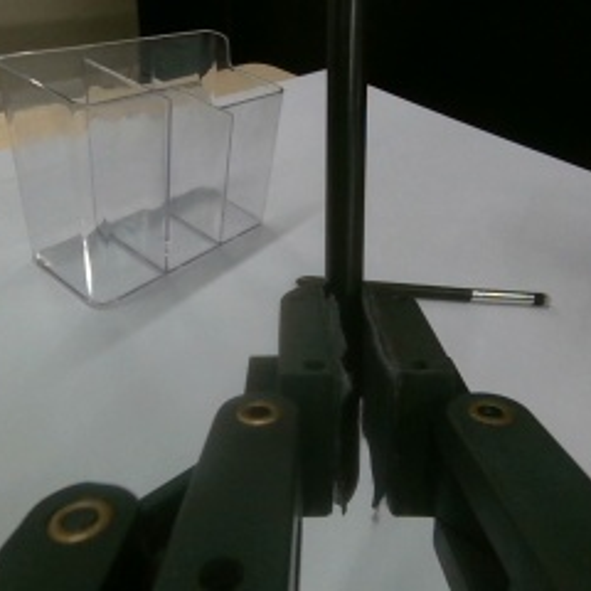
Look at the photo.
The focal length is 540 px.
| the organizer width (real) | 13 centimetres. |
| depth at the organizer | 22 centimetres. |
